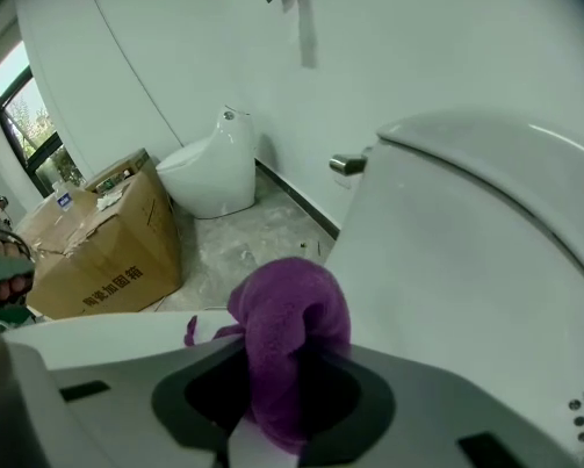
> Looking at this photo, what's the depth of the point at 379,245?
144 mm
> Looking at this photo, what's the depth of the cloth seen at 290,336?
66 mm
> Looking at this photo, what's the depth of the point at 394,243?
130 mm
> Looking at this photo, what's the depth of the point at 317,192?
867 mm
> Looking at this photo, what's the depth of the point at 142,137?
1049 mm
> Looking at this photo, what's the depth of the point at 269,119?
954 mm
